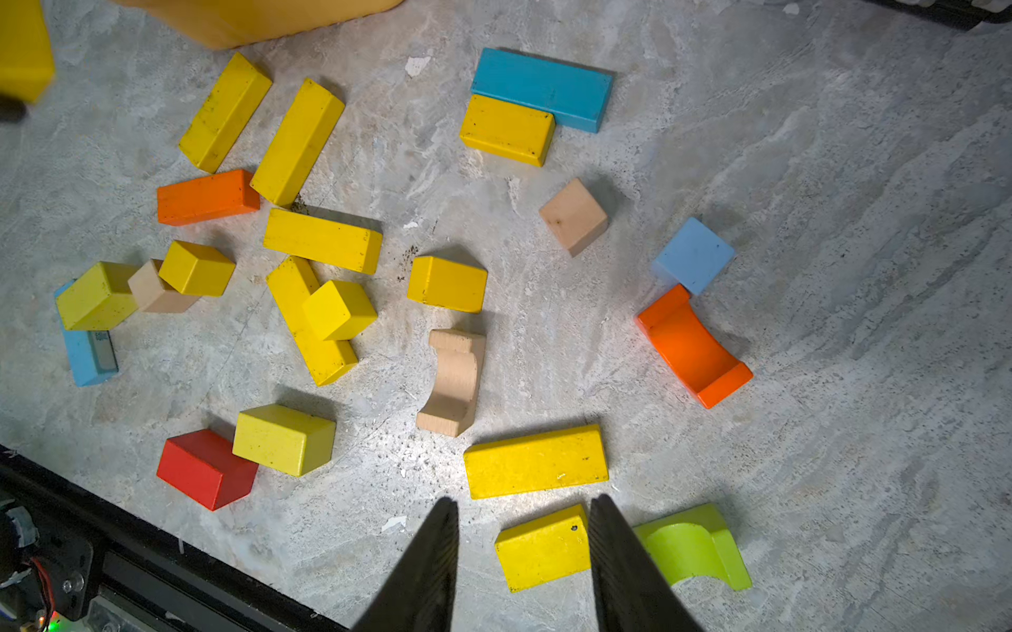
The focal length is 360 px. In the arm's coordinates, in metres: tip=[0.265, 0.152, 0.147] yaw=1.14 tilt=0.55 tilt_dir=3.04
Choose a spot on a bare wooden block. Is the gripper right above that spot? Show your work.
Bare wooden block: at (574, 216)
Going straight down, the gripper lands at: (557, 407)
Error right in the image ≈ 0.013 m
Error up in the image ≈ 0.111 m
Image right, in the arm's axes = (cos(yaw), sin(yaw)) = (cos(1.14), sin(1.14)) = (0.418, 0.909)
Image up, in the arm's axes = (-sin(yaw), cos(yaw)) = (-0.909, 0.418)
Move = error right × image right + error up × image up = 0.013 × (0.418, 0.909) + 0.111 × (-0.909, 0.418) = (-0.095, 0.058) m
Target = tip + move = (0.265, 0.152) + (-0.095, 0.058) = (0.170, 0.210) m
Length of the move = √((-0.095)² + 0.058²) = 0.111 m
Lined up (within 0.02 m)? 0.111 ≥ 0.02, so no
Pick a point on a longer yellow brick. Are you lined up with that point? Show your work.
Longer yellow brick: at (553, 459)
Going straight down, the gripper lands at: (557, 407)
Error right in the image ≈ -0.001 m
Error up in the image ≈ -0.028 m
Image right, in the arm's axes = (cos(yaw), sin(yaw)) = (cos(1.14), sin(1.14)) = (0.418, 0.909)
Image up, in the arm's axes = (-sin(yaw), cos(yaw)) = (-0.909, 0.418)
Move = error right × image right + error up × image up = -0.001 × (0.418, 0.909) + (-0.028) × (-0.909, 0.418) = (0.025, -0.013) m
Target = tip + move = (0.265, 0.152) + (0.025, -0.013) = (0.290, 0.139) m
Length of the move = √(0.025² + (-0.013)²) = 0.028 m
Lined up (within 0.02 m)? 0.028 ≥ 0.02, so no
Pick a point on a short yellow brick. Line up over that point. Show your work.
Short yellow brick: at (286, 440)
Going straight down, the gripper lands at: (557, 407)
Error right in the image ≈ -0.183 m
Error up in the image ≈ -0.023 m
Image right, in the arm's axes = (cos(yaw), sin(yaw)) = (cos(1.14), sin(1.14)) = (0.418, 0.909)
Image up, in the arm's axes = (-sin(yaw), cos(yaw)) = (-0.909, 0.418)
Move = error right × image right + error up × image up = -0.183 × (0.418, 0.909) + (-0.023) × (-0.909, 0.418) = (-0.056, -0.176) m
Target = tip + move = (0.265, 0.152) + (-0.056, -0.176) = (0.209, -0.024) m
Length of the move = √((-0.056)² + (-0.176)²) = 0.185 m
Lined up to begin with (within 0.02 m)? 0.185 ≥ 0.02, so no
